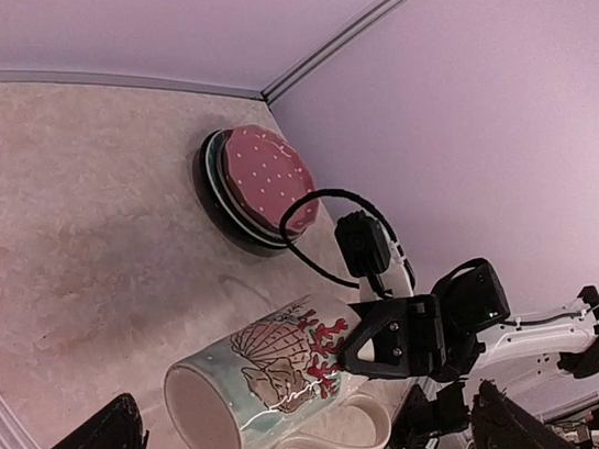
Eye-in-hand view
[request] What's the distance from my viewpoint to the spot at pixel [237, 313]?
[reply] About 501 millimetres from the camera.
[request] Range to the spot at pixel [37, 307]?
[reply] Around 302 millimetres.
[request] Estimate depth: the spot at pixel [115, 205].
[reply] I'd say 428 millimetres.
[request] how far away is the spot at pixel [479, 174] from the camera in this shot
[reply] Close to 739 millimetres.
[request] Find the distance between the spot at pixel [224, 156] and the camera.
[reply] It's about 557 millimetres away.
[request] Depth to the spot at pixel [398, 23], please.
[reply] About 754 millimetres from the camera.
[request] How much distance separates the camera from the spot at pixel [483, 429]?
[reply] About 85 millimetres from the camera.
